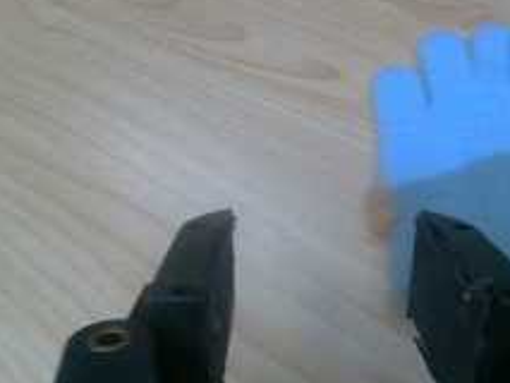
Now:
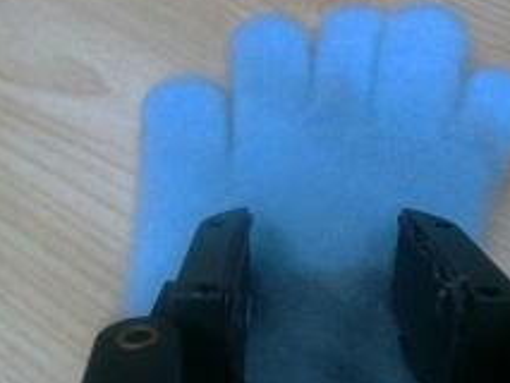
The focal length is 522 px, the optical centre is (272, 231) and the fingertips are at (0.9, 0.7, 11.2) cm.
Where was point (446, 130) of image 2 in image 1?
out of view
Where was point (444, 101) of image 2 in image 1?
out of view
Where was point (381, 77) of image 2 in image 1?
out of view
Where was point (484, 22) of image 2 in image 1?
out of view
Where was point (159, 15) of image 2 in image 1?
[366, 35]
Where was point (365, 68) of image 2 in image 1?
[504, 57]
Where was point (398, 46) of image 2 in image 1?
out of view
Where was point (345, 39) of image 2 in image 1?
[489, 42]
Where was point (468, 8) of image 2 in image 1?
out of view
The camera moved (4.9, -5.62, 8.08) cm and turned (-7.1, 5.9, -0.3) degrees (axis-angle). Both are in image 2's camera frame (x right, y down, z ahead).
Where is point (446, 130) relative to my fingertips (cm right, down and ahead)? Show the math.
Match in image 1: out of view, so can't triangulate
Depth by eye ≈ 10.3 cm
Right of the camera = (x − centre x) × depth / focal length = (446 − 272) × 10.3 / 522 = 3.4 cm
Down from the camera = (y − centre y) × depth / focal length = (130 − 231) × 10.3 / 522 = -2.0 cm
From the fingertips = (right, down, depth) − fingertips = (3.4, -2.0, 10.3) − (0.9, 0.7, 11.2) = (2.5, -2.7, -0.9) cm
If I closed now, would that point be between the fingertips? no
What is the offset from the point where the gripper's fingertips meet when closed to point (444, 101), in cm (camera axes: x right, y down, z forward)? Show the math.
Match in image 1: out of view, so can't triangulate
Depth by eye ≈ 10.8 cm
Right of the camera = (x − centre x) × depth / focal length = (444 − 272) × 10.8 / 522 = 3.6 cm
Down from the camera = (y − centre y) × depth / focal length = (101 − 231) × 10.8 / 522 = -2.7 cm
From the fingertips = (right, down, depth) − fingertips = (3.6, -2.7, 10.8) − (0.9, 0.7, 11.2) = (2.7, -3.4, -0.4) cm
If I closed now, would that point be between the fingertips? no
